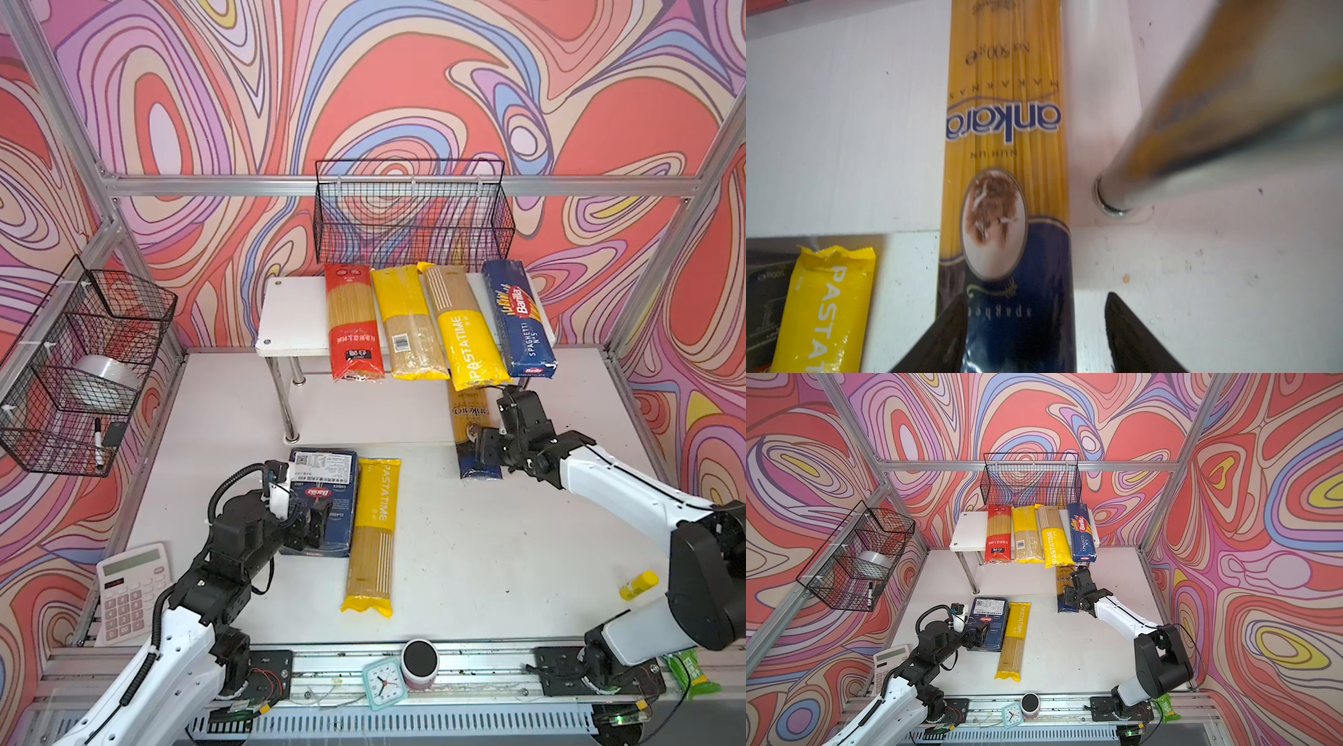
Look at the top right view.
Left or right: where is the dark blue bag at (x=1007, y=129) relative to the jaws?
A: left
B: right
A
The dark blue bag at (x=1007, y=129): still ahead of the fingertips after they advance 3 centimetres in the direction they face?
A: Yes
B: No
A
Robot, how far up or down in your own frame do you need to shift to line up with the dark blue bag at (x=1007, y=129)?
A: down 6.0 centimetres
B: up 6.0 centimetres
B
